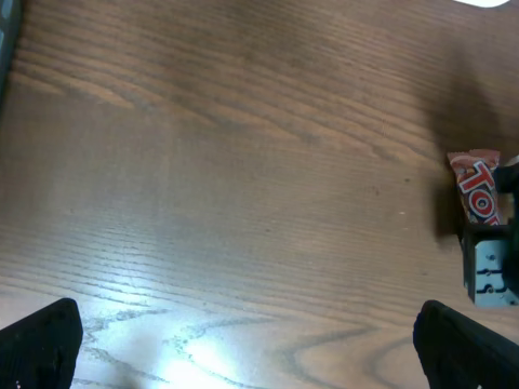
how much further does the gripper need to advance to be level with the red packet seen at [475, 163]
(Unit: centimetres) 28.0 centimetres or so.
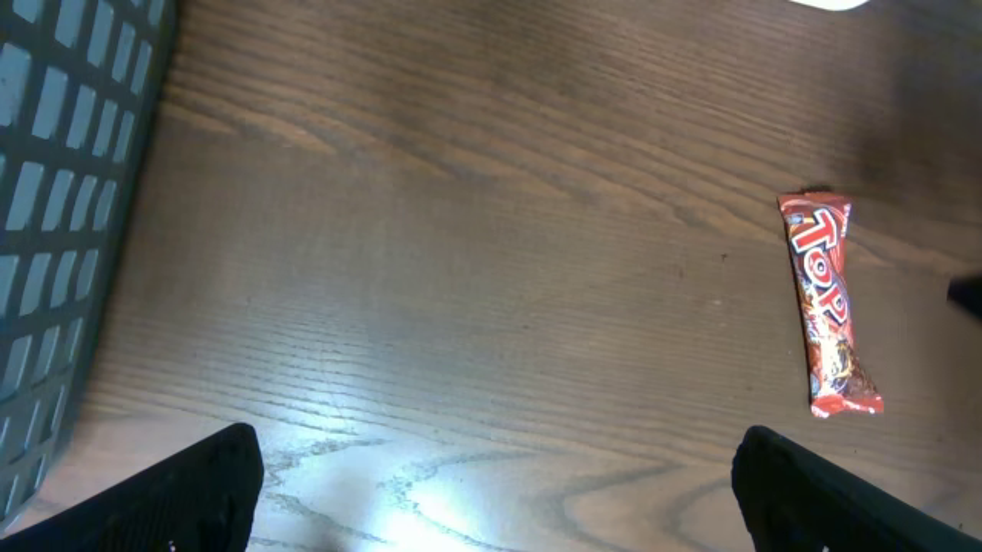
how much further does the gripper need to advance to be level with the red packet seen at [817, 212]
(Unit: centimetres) 29.7 centimetres or so.
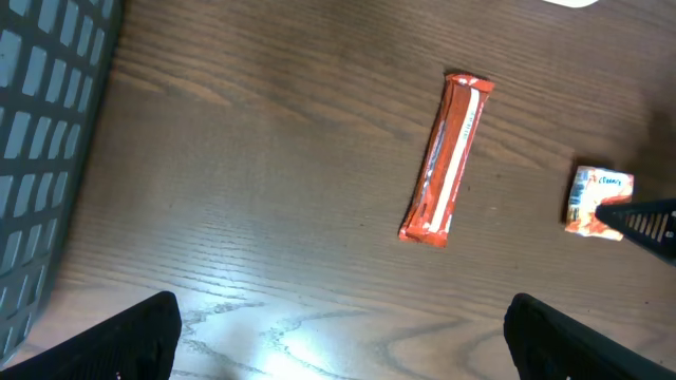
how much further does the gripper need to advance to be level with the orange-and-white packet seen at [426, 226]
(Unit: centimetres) 22.7 centimetres or so.
